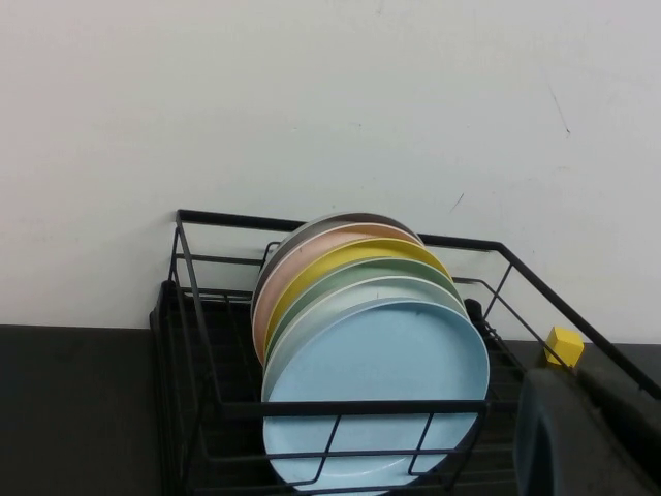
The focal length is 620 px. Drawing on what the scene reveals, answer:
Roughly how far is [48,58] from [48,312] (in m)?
0.285

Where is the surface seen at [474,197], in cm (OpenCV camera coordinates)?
(18.1, -7.2, 76.6)

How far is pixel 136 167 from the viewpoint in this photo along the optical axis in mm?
650

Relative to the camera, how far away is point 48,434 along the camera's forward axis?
54.2 cm

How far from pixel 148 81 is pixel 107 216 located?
0.506 feet

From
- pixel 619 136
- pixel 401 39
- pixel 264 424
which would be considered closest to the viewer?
pixel 264 424

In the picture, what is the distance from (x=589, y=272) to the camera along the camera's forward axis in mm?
880

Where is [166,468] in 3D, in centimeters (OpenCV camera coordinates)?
(-13.4, 17.7, 52.4)

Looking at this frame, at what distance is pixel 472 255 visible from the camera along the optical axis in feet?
2.659

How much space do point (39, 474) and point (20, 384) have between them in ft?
0.384

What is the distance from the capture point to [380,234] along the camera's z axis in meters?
0.579

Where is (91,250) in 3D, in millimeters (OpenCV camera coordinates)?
(-257, -7, 684)

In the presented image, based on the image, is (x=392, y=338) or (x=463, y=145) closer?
(x=392, y=338)

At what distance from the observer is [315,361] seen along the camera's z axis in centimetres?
49.3

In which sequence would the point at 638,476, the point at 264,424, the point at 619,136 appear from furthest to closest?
the point at 619,136
the point at 264,424
the point at 638,476

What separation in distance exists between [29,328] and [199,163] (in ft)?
0.822

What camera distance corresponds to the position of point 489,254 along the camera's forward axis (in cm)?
81.6

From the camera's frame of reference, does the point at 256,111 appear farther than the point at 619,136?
No

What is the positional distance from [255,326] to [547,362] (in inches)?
17.63

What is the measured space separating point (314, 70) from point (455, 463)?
1.350 feet

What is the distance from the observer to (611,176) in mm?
802

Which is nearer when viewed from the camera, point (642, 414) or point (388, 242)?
point (642, 414)

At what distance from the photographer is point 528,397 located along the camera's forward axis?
0.353 ft
